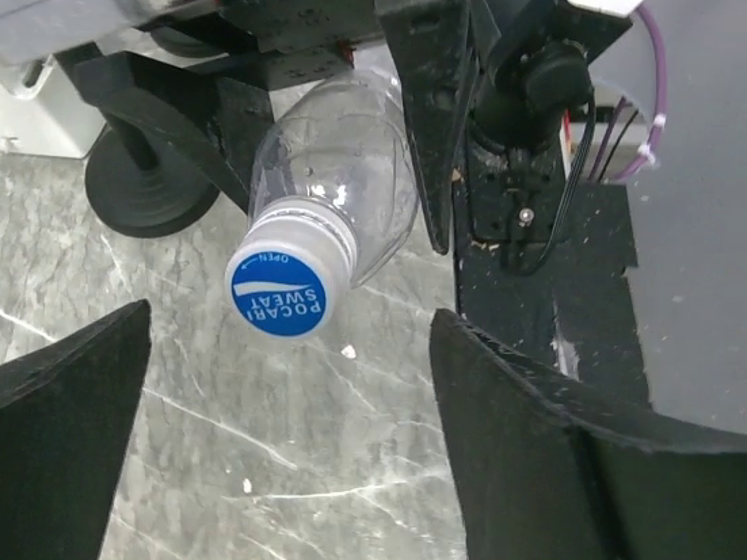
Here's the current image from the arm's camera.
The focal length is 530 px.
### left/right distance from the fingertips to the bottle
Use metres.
0.012 right

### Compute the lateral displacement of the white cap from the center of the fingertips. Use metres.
0.001 right

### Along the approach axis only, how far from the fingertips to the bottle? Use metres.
0.035

